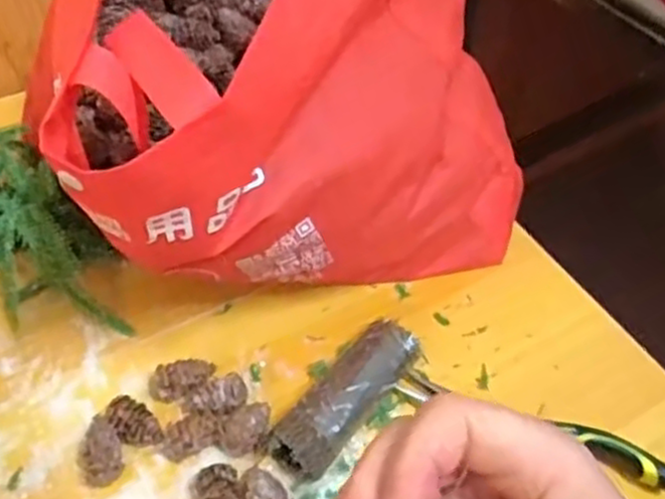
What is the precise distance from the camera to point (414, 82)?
45.5 cm

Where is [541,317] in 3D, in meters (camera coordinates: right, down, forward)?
(0.140, 0.046, 0.489)

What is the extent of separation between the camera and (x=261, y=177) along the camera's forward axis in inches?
15.41

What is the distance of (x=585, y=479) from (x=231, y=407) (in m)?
0.26

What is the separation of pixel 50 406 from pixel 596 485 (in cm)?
34.5

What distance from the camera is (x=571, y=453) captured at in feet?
0.68

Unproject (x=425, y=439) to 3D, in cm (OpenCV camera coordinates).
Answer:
(2.4, 4.9, 19.1)

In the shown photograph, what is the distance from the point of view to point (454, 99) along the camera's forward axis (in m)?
0.48

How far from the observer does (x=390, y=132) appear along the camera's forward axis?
1.460 ft

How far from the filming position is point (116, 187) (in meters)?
0.31

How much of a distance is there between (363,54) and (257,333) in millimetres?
189

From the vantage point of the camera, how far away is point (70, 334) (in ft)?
1.59

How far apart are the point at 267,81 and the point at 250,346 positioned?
0.647 feet

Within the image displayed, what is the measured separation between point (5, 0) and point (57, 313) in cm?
28.2

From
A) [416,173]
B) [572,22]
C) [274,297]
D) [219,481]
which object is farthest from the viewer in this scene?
[572,22]

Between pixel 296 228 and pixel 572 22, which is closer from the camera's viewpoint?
pixel 296 228

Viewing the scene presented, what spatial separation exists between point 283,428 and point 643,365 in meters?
0.24

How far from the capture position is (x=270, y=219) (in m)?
0.40

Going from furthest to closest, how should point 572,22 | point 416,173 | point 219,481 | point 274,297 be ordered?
point 572,22 → point 274,297 → point 416,173 → point 219,481

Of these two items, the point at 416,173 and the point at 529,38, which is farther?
the point at 529,38

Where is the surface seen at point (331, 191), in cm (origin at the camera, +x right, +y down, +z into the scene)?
(-0.1, -3.3, 42.4)

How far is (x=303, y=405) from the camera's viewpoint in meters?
0.42

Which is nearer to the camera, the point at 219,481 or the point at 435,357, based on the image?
the point at 219,481
